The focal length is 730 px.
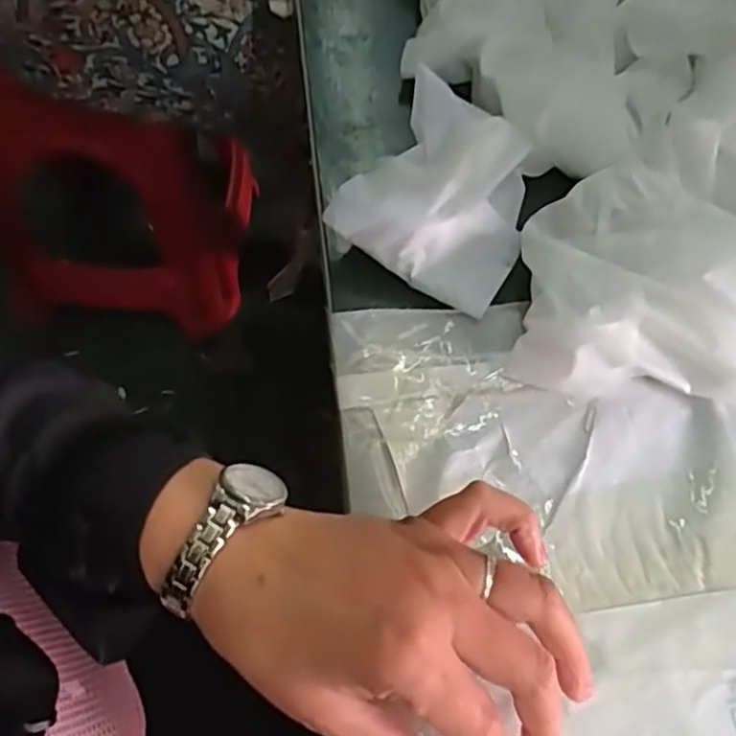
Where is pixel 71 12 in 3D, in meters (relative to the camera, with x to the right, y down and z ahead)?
(-0.293, -0.350, 0.719)

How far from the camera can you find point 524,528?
11.85 inches

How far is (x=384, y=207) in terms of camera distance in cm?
39.0

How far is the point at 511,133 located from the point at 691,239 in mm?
124

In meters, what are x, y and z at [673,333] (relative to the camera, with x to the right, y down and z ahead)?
(0.155, -0.018, 0.370)

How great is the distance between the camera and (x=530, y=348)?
1.260 feet

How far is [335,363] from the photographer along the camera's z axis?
0.39 metres

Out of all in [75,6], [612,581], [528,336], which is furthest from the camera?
[75,6]

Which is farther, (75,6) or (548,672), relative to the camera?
(75,6)

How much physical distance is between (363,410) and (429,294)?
0.08 meters

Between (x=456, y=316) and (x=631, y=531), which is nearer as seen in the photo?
(x=631, y=531)

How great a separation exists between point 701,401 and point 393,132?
249 millimetres

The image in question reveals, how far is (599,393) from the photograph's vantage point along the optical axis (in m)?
0.38

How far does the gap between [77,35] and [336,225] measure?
1.656ft

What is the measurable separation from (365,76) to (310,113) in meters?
0.05

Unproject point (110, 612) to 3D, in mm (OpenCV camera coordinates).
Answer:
(-113, 108, 320)

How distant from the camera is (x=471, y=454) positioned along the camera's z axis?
367mm

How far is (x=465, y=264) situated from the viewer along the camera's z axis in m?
0.41

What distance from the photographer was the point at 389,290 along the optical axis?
419 mm

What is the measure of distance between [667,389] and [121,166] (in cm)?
121.4

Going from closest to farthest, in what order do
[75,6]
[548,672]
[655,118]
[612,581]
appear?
[548,672] → [612,581] → [655,118] → [75,6]

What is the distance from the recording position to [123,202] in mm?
1445

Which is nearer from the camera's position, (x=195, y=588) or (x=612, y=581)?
(x=195, y=588)
